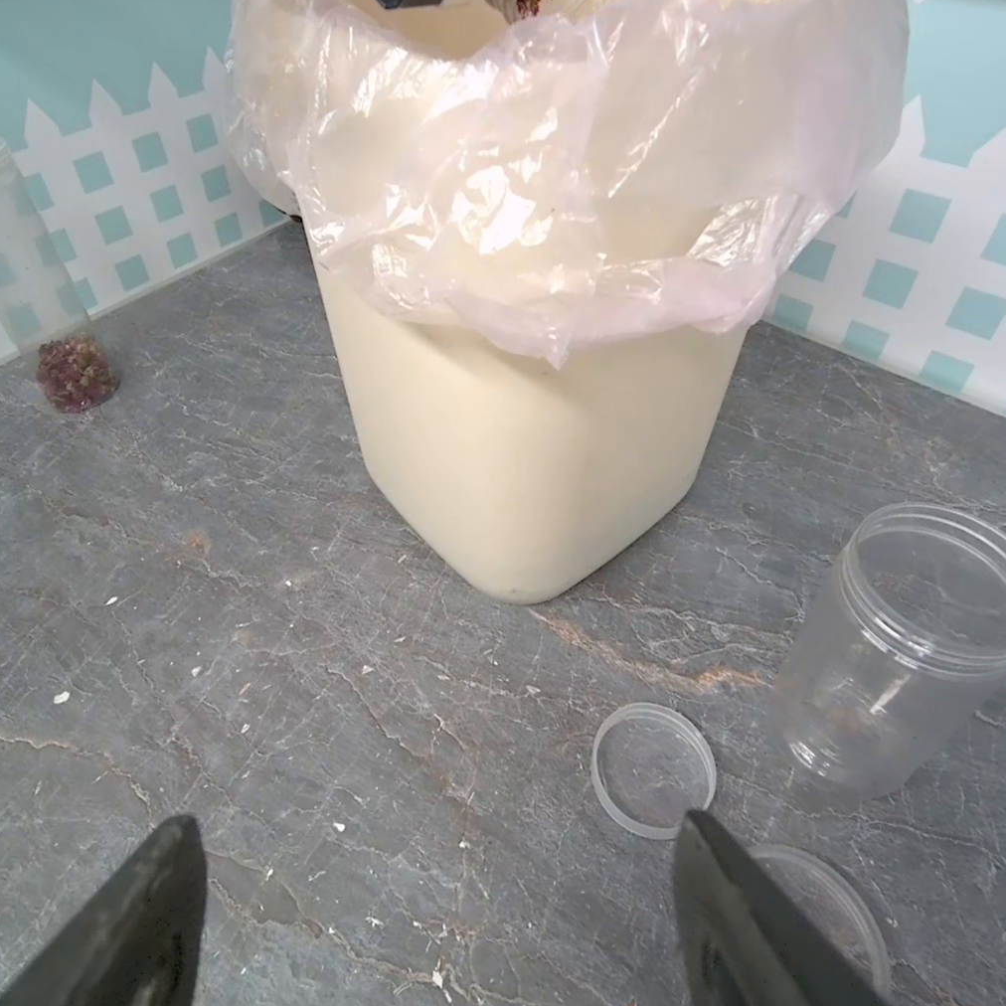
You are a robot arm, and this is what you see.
Prompt: If a robot asked for the item further left, in the camera's view, chose wrongly, which did it take, the thin plastic liner or the empty jar?
Response: the empty jar

Prompt: In a left-right flipped copy of this picture, which side would the empty jar be on relative to the thin plastic liner, left or right?
Response: left

